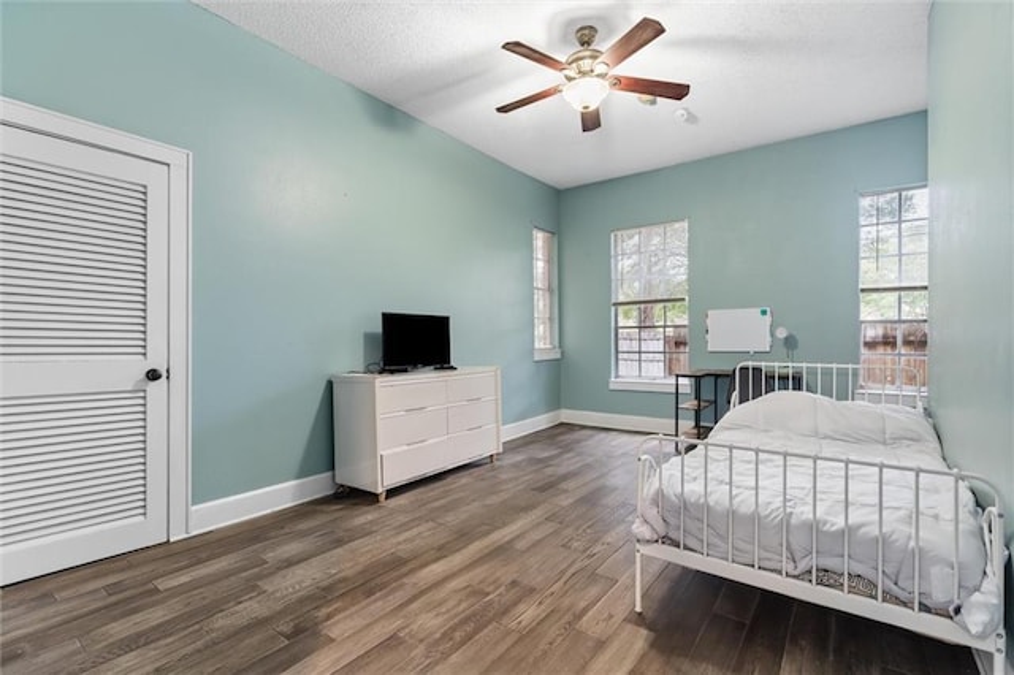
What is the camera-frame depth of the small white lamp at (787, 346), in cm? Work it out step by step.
Edge pixels: (777, 326), (794, 358)
Real size across the line of sight ≈ 35.1 cm
Size in the image = sqrt((794 - 777)^2 + (358 - 326)^2) = 36 px
Focal length ≈ 460 px
Depth = focal length * real size / size in the image = 460 * 35.1 / 36 = 448.5 cm
